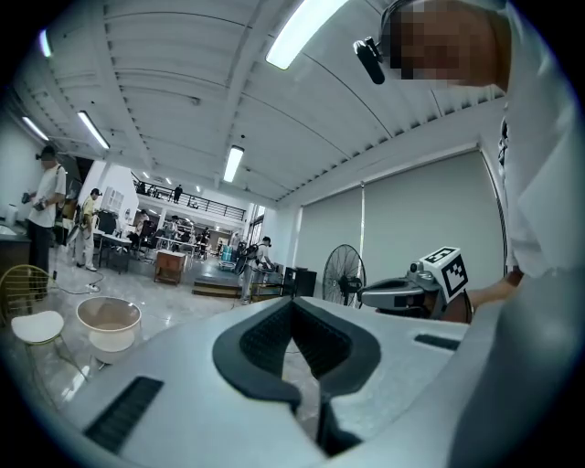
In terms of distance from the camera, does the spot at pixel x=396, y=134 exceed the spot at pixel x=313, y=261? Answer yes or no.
No.
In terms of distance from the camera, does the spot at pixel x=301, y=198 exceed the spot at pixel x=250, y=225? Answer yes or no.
No.
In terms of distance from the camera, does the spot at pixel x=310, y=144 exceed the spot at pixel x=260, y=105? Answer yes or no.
Yes.
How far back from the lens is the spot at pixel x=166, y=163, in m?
2.8 metres.
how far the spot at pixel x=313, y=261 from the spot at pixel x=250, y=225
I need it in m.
3.0 metres.
